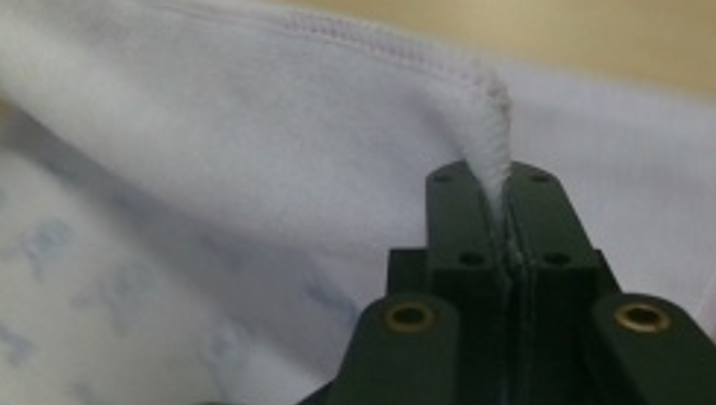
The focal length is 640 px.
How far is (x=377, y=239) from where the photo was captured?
0.141 meters

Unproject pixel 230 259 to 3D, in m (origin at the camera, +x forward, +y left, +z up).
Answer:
(0.204, 0.039, -0.018)

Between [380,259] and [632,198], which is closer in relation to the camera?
[380,259]

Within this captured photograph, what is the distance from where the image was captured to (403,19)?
0.927ft

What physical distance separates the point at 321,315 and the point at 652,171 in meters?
0.104

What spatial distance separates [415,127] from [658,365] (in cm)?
7.5

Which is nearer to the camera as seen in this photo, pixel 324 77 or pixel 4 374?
pixel 324 77

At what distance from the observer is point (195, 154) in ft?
0.588

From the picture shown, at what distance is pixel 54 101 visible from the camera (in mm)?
225

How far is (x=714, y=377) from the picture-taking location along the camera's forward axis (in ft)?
0.185

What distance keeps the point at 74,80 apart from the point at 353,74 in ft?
0.403

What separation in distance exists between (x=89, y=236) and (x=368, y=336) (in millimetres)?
201

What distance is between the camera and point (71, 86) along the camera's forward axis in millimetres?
218

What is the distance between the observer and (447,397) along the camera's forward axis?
5.7 cm

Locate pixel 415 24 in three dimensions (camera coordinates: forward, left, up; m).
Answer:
(0.278, -0.026, 0.078)

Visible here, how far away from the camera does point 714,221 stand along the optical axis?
0.160 meters

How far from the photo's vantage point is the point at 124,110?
19.8 centimetres

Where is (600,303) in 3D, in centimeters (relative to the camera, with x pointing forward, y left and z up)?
(6.9, -2.7, -1.1)

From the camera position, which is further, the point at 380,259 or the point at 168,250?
the point at 168,250

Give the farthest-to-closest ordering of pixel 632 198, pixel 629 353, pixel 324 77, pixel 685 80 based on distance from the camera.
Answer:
1. pixel 685 80
2. pixel 632 198
3. pixel 324 77
4. pixel 629 353

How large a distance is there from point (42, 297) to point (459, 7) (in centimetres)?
19.9

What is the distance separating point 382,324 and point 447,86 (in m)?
0.059

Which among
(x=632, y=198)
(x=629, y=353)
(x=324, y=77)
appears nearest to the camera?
(x=629, y=353)
